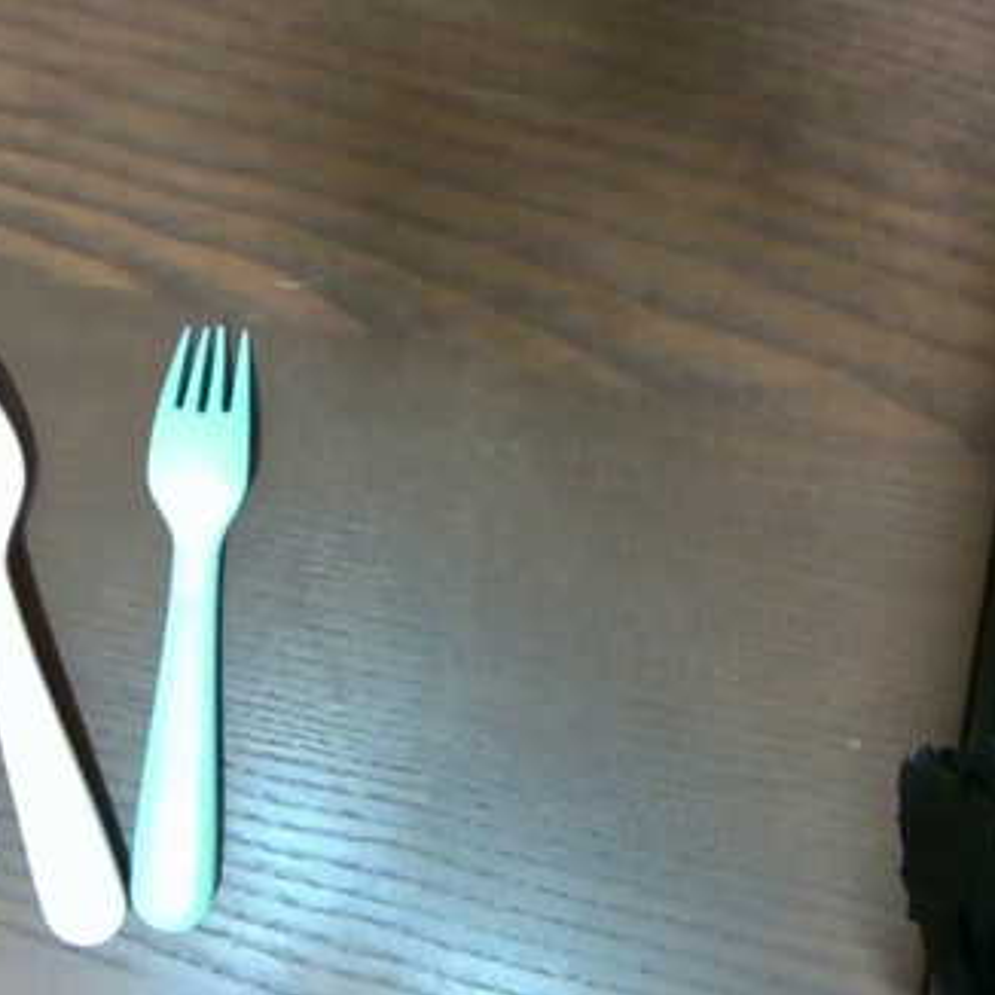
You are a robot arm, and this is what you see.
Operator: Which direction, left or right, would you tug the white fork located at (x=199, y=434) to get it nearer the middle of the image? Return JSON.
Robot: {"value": "right"}
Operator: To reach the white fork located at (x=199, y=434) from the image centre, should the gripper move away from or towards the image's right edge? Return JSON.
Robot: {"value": "away from"}
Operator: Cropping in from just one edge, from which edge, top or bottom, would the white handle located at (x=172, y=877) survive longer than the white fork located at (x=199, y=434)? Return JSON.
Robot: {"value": "top"}
